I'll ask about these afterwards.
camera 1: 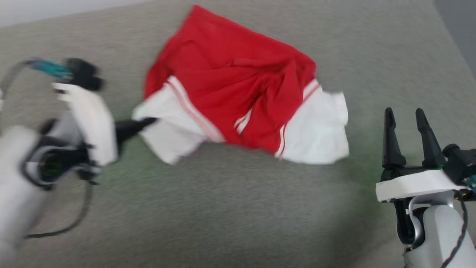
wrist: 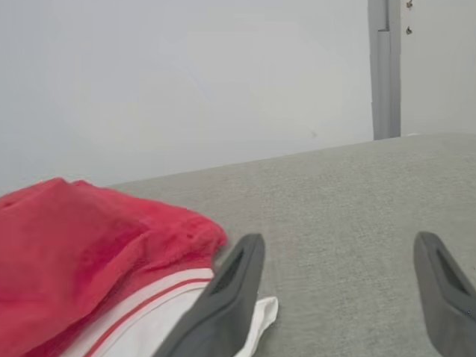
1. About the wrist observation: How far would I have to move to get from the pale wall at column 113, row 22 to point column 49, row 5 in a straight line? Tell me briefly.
Straight line: 6.7 centimeters.
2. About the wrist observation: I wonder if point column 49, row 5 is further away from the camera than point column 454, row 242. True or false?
true
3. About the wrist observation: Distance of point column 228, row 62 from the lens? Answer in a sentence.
Point column 228, row 62 sits about 49.9 centimeters away.
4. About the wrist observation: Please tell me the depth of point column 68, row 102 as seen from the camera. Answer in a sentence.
Its depth is about 52.4 centimeters.
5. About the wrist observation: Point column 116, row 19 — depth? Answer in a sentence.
Point column 116, row 19 sits about 47.7 centimeters away.
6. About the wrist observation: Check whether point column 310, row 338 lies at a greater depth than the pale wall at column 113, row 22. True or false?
false
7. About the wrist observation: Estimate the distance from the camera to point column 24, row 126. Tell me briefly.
54.1 centimeters or so.
